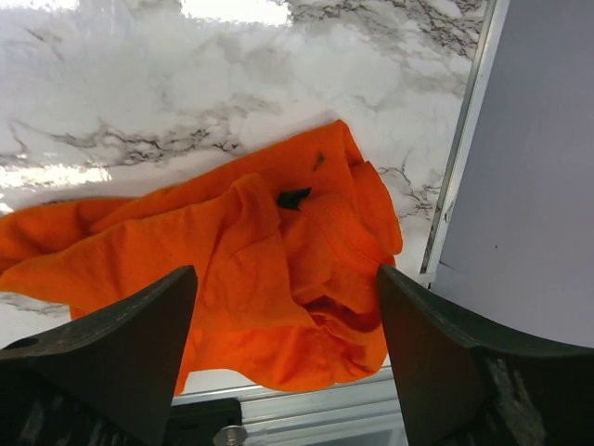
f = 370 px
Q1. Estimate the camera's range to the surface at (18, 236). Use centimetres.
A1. Somewhere near 19 centimetres.

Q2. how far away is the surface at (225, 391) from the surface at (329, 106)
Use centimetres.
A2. About 24 centimetres, straight-line.

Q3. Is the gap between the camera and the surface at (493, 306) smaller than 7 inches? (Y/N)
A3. N.

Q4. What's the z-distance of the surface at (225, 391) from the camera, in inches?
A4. The surface at (225, 391) sits about 12 inches away.

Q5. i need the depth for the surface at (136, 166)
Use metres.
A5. Somewhere near 0.21 metres.

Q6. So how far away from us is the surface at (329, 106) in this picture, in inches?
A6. It's about 9 inches away.

